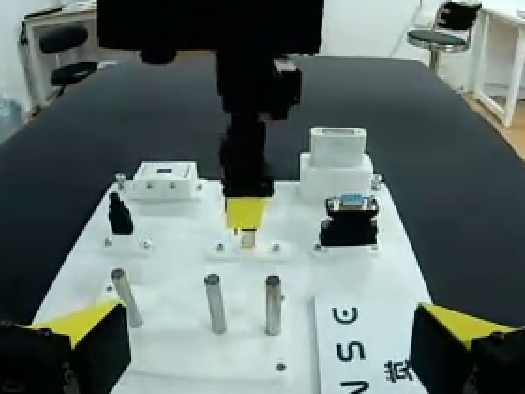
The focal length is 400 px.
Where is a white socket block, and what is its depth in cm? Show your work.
Pixel: (338, 147)
Edges: (310, 148), (364, 148)
Apparent span = 364 − 310 = 54 px
True span ≈ 4.4 cm
Distance from the camera = focal length × true span ÷ apparent span = 400 × 4.4 ÷ 54 = 32.6 cm
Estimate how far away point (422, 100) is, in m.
0.578
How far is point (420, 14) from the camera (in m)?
2.802
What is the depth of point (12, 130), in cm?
163.3
